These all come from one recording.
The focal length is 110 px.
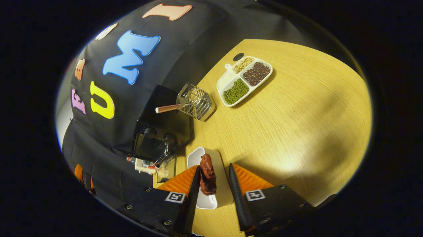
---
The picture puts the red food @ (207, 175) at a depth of 11.7 cm.
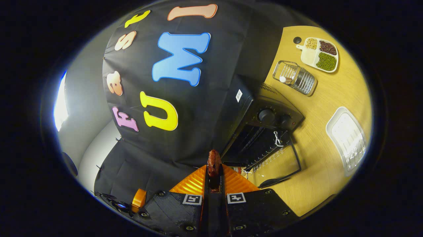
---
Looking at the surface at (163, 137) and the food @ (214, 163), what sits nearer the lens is the food @ (214, 163).
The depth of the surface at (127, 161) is 84.6 cm.
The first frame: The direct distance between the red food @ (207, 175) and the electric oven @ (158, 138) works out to 24.8 cm.
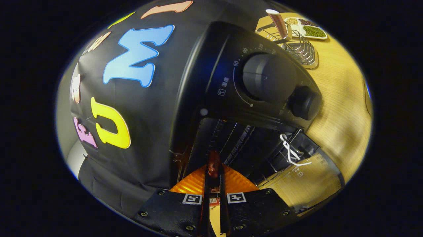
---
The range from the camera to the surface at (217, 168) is 10.8 cm.
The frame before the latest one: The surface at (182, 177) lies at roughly 84.0 cm from the camera.
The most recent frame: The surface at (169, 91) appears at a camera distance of 36.8 cm.
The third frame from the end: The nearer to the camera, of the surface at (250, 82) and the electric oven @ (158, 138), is the surface at (250, 82).
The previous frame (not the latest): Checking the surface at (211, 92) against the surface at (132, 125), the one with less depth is the surface at (211, 92).
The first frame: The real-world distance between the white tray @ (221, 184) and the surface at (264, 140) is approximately 11.6 cm.
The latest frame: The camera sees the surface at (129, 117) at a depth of 37.2 cm.
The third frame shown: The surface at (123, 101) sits 33.7 cm from the camera.
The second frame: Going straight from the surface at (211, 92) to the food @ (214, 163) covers 49.3 cm.
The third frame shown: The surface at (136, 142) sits 42.3 cm from the camera.
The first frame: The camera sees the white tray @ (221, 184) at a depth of 15.4 cm.
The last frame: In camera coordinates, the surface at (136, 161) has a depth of 43.5 cm.
